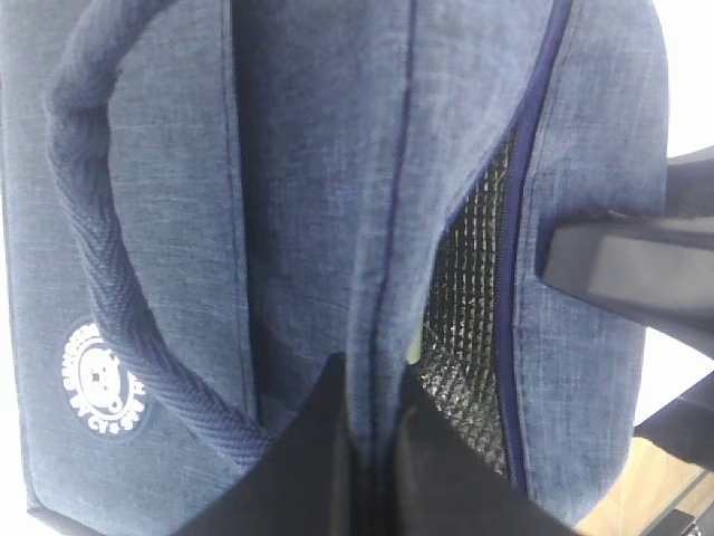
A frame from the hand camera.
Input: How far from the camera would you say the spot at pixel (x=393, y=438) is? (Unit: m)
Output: 0.085 m
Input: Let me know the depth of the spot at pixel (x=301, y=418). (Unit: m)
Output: 0.091 m
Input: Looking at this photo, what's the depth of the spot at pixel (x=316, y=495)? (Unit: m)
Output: 0.069 m
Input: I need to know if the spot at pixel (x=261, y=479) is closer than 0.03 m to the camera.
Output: No
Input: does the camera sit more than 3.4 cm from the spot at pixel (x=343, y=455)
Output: Yes
